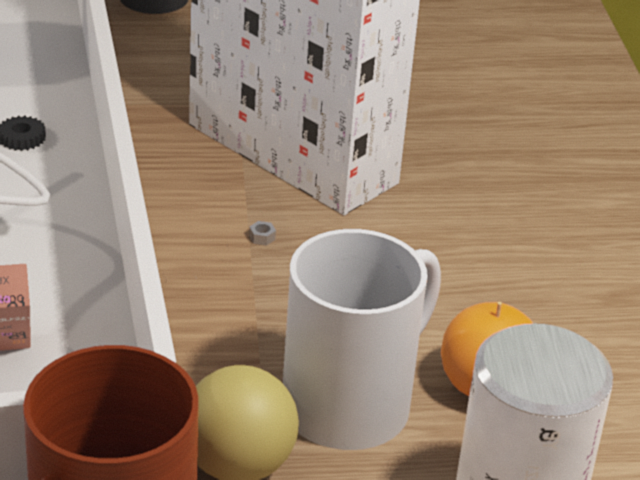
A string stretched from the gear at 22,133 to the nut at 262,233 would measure 8.1 inches.
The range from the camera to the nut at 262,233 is 44.0 inches.
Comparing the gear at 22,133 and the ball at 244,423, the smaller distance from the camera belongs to the ball.
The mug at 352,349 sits 36.1 inches from the camera.
